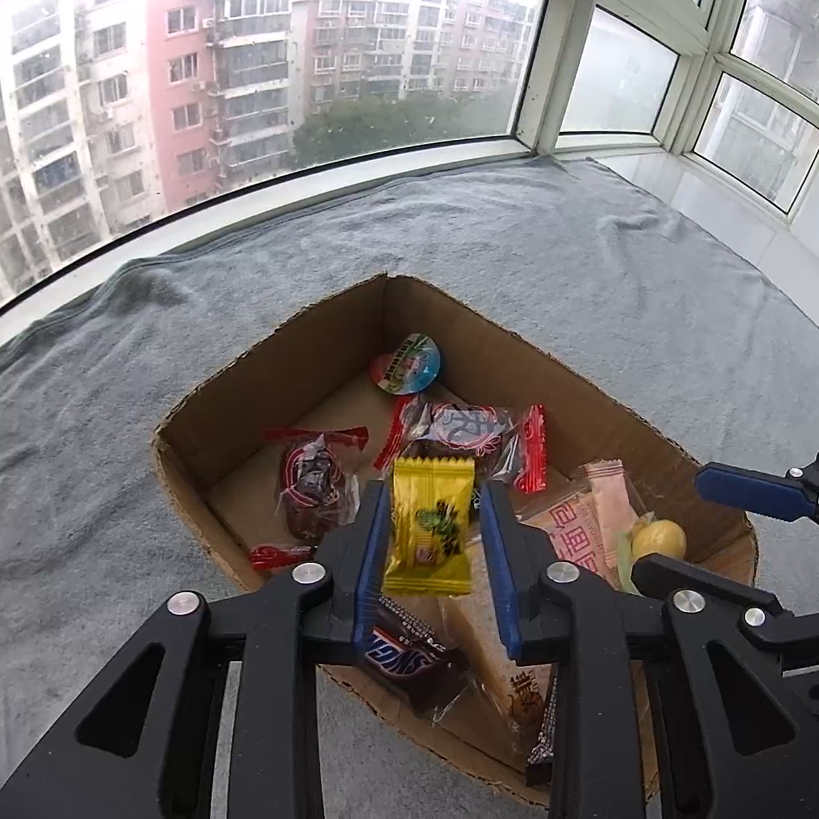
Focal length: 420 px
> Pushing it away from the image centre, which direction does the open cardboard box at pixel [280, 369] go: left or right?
Left
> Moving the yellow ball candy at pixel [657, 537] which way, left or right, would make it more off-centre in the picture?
Right
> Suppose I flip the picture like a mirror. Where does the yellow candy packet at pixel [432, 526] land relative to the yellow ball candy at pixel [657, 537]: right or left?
Right
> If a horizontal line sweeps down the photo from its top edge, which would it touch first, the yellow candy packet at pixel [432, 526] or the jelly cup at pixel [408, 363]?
The jelly cup
